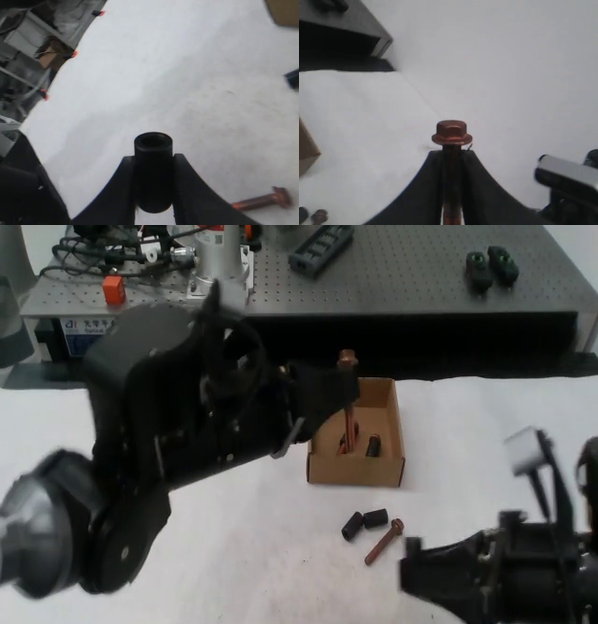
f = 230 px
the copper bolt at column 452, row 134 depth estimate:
4.2 inches
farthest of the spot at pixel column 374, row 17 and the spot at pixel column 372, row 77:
the spot at pixel column 374, row 17
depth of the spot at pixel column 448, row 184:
4.2 inches
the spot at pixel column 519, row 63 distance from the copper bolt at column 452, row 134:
20.0 inches
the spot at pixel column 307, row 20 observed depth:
20.6 inches
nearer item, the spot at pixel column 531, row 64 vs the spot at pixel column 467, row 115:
the spot at pixel column 531, row 64
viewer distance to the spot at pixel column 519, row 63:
22.5 inches
